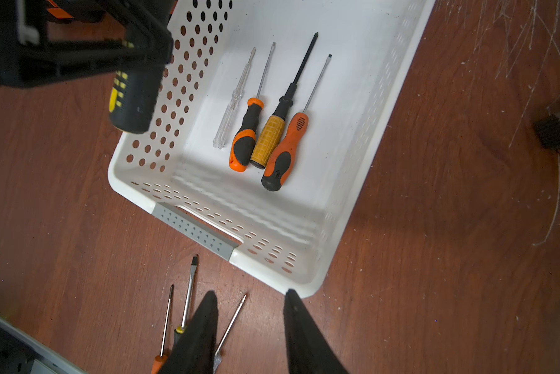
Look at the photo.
forward reach from the gripper tips to the orange screwdriver @ (280, 164) (centimetres):
13.9
end effector tip to the orange-black screwdriver @ (245, 139) distance (centimetres):
17.0
the orange screwdriver @ (280, 164) L-R distance from jaws (centimetres; count right as positive):
+3.1
